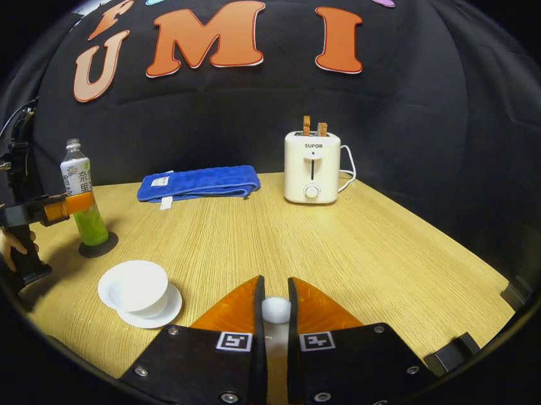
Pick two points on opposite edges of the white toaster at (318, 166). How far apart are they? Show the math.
Physical size ≈ 12.1 cm
Opposite edges: (284, 166), (339, 167)
Apparent size = √((339 - 284)² + (167 - 166)²) = 55 px
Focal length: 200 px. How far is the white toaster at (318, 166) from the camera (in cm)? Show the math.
Distance = focal length × physical size / apparent size = 200 × 12.1 / 55 = 44.0 cm
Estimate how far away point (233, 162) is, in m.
0.667
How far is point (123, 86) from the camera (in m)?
0.462
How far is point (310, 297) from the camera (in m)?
0.108
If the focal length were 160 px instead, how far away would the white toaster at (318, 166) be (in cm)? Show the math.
Distance = focal length × physical size / apparent size = 160 × 12.1 / 55 = 35.2 cm
